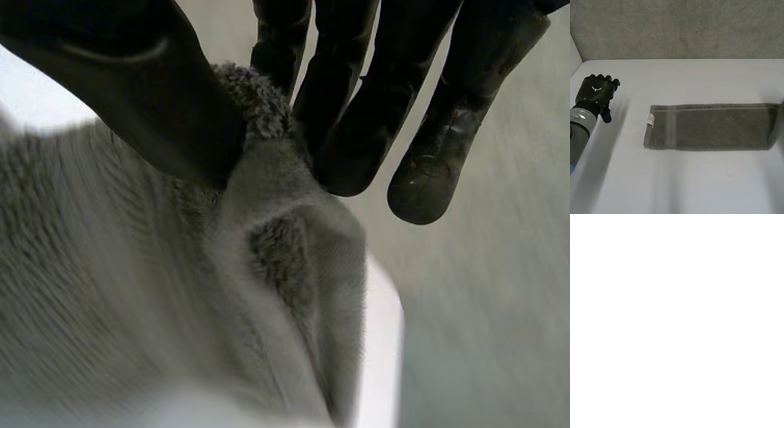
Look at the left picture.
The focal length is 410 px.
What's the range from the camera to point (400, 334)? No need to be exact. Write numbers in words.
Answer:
five hundred ninety-six millimetres
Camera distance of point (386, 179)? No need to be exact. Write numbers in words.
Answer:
six hundred three millimetres
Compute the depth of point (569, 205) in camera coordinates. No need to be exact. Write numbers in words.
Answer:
five hundred forty-two millimetres
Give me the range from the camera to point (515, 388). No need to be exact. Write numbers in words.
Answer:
six hundred thirty-six millimetres
